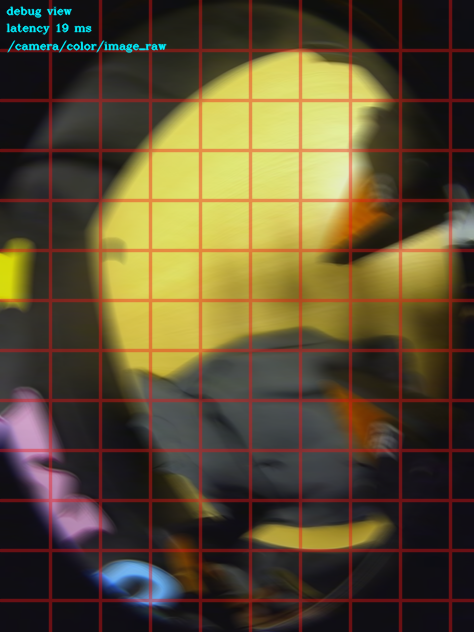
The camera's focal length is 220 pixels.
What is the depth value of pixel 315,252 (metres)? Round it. ~0.19 meters.
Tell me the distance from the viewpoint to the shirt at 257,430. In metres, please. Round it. ~0.26 meters.
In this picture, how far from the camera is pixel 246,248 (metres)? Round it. ~0.23 meters.
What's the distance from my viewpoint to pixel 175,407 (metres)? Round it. ~0.35 meters.
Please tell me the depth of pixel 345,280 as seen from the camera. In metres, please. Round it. ~0.18 meters.
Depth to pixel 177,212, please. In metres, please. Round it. ~0.27 meters.
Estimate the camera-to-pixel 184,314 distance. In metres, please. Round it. ~0.31 meters.
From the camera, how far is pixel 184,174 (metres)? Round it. ~0.25 meters.
